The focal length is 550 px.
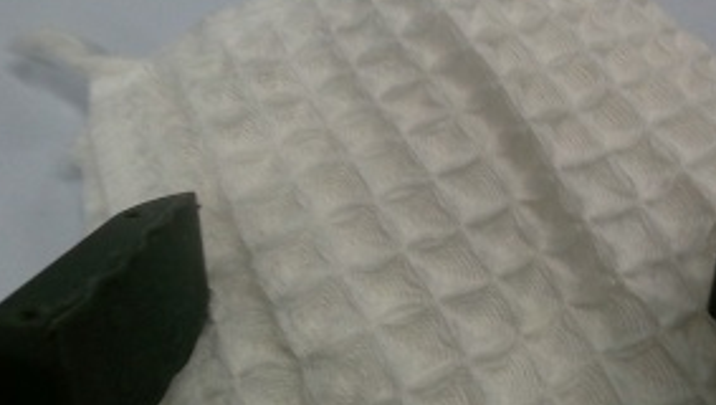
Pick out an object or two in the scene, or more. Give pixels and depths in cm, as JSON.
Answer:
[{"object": "waffle cloth", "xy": [474, 261], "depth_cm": 9.5}]

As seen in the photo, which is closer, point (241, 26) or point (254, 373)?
point (254, 373)

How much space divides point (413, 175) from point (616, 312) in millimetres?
42

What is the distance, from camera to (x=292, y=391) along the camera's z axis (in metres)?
0.091

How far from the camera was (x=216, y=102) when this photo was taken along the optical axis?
4.70 inches

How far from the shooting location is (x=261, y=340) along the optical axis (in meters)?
0.094

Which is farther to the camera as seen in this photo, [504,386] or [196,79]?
[196,79]

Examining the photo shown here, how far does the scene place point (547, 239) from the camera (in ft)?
0.312

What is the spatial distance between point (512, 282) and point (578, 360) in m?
0.016

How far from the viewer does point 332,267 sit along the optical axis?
0.097 metres

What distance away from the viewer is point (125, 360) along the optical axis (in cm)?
7.2

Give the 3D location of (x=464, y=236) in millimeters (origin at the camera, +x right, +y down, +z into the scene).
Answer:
(19, 6, 97)

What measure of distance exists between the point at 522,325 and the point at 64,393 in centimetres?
6.5

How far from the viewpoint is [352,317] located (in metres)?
0.093

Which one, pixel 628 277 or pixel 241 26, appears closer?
pixel 628 277

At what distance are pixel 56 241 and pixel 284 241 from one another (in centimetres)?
5.2

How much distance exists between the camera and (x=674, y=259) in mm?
88

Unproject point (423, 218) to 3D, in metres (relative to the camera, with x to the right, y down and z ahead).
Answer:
(0.012, 0.003, 0.099)
